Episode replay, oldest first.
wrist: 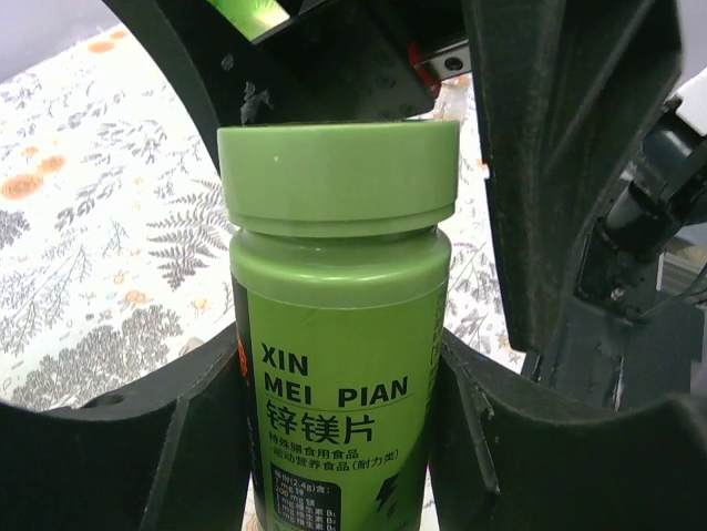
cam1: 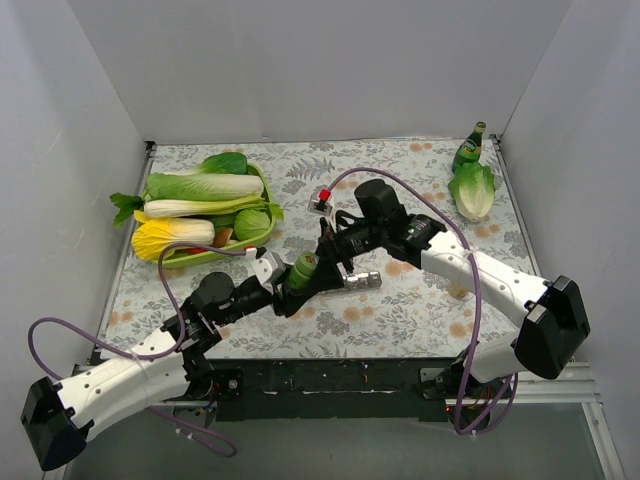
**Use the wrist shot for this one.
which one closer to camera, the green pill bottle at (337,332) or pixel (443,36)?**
green pill bottle at (337,332)

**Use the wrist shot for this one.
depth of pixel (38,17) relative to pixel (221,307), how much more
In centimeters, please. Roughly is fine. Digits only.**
21

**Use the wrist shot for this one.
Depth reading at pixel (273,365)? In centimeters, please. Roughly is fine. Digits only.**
9

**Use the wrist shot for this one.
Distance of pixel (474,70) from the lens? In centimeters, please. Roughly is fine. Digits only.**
8

